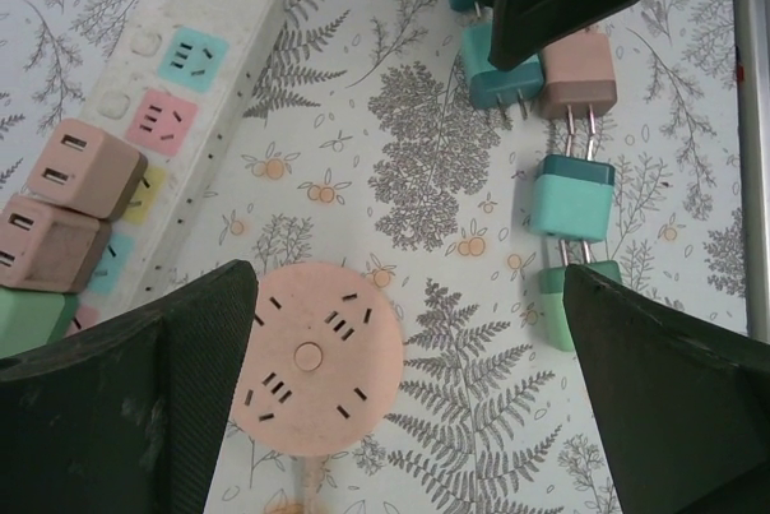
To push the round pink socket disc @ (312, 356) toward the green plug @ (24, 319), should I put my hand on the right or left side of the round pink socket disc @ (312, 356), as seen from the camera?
right
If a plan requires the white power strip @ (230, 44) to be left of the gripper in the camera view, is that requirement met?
yes
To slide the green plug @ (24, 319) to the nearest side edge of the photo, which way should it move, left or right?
left
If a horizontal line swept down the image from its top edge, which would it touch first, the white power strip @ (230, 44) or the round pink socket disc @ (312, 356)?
the white power strip
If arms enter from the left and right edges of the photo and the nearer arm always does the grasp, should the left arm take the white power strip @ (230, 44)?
yes
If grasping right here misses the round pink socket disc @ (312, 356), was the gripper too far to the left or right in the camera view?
right
